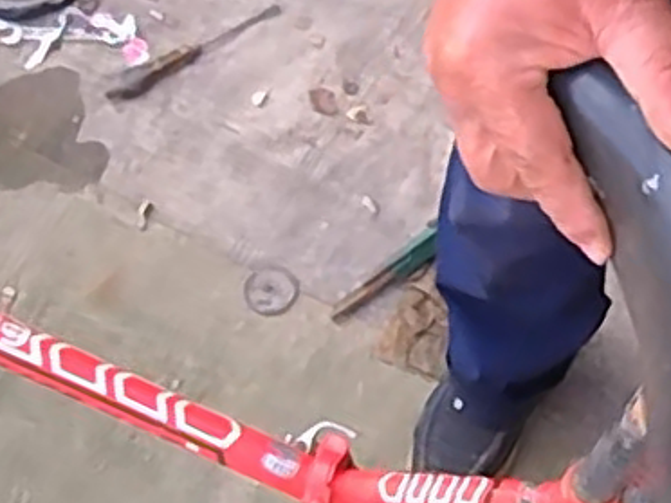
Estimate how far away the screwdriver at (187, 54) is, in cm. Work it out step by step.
Opposite edges: (106, 96), (281, 9)
Actual size across the line of sight ≈ 24.5 cm
Apparent size = √((281 - 106)² + (96 - 9)²) = 195 px
Focal length ≈ 1030 px
Distance = focal length · actual size / apparent size = 1030 · 24.5 / 195 = 129.4 cm
